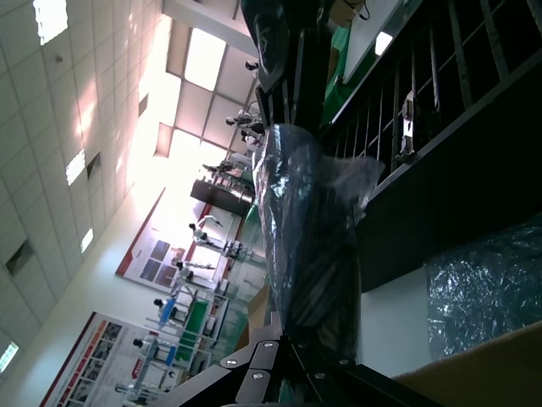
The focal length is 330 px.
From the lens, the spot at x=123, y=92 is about 6.50 m away.
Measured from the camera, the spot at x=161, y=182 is 8.86 m away.
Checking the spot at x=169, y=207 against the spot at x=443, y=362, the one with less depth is the spot at x=443, y=362.
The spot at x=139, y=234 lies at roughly 8.03 m from the camera.
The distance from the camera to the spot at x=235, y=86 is 7.83 m.
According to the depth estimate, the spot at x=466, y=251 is 0.39 m from the camera.
